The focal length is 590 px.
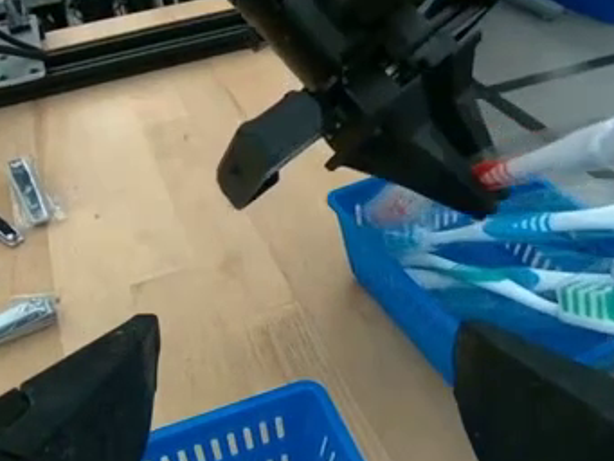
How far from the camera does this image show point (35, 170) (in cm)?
46.8

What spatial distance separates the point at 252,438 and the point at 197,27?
20.55 inches

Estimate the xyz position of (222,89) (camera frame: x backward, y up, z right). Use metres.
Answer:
(-0.566, 0.138, -0.084)

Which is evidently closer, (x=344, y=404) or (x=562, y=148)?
(x=562, y=148)

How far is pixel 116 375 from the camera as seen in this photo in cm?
7.9

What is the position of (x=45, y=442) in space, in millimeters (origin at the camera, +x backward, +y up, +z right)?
(-59, -23, -28)

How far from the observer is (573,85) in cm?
230.0

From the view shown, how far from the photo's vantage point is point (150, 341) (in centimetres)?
9.6

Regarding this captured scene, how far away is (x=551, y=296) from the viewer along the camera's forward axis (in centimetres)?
27.6

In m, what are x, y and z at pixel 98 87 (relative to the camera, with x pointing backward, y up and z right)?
(-0.582, 0.147, -0.216)

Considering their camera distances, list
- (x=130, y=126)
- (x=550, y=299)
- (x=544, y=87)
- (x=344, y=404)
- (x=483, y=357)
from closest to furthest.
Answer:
(x=483, y=357) → (x=550, y=299) → (x=344, y=404) → (x=130, y=126) → (x=544, y=87)

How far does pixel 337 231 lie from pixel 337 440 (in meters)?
0.20

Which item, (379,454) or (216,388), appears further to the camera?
(216,388)

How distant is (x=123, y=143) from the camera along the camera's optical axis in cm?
49.7

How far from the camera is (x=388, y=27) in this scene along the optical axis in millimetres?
251

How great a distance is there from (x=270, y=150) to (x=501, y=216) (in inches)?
5.22

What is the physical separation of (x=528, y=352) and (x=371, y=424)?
0.695ft

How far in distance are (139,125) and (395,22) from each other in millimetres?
331

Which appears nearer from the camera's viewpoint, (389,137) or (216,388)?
(389,137)

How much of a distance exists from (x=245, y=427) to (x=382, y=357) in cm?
10.7

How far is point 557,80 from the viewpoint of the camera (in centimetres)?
234.3

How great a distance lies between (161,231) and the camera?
0.40m

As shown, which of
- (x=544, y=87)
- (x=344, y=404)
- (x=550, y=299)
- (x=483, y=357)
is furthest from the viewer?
(x=544, y=87)
